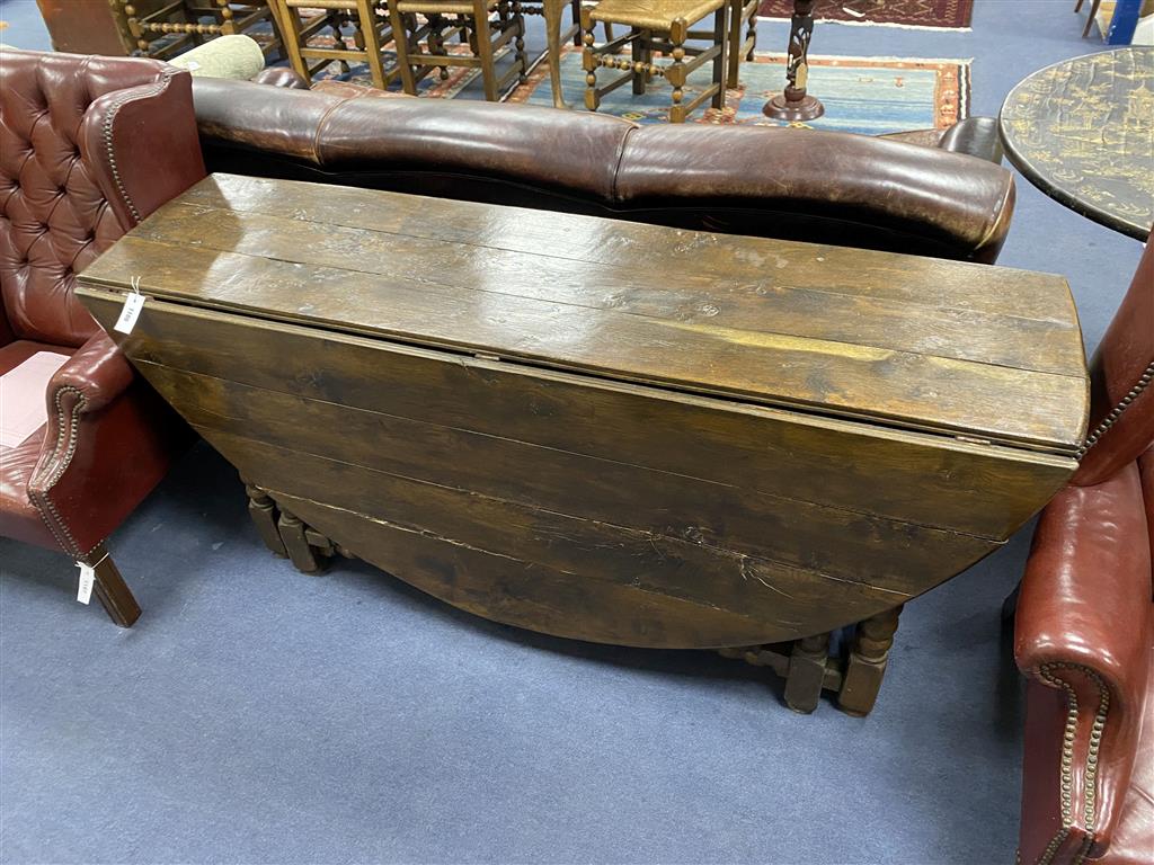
Along its longest axis, how long is the dark wood table top at (x=631, y=305)? Round it. Use a full sentence.
Answer: The longest visible dimension of the dark wood table top at (x=631, y=305) is 159 cm.
Estimate the camera's range to the dark wood table top at (x=631, y=305). Round it. Use a full sentence.
Answer: The camera is separated from the dark wood table top at (x=631, y=305) by 176 cm.
